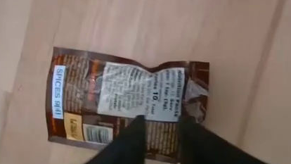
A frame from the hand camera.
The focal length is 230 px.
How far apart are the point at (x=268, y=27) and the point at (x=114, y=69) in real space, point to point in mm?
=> 116 mm
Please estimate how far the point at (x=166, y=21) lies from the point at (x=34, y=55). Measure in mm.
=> 113 mm
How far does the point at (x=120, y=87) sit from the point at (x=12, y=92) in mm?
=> 100 mm
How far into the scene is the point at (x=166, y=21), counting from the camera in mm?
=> 177 mm
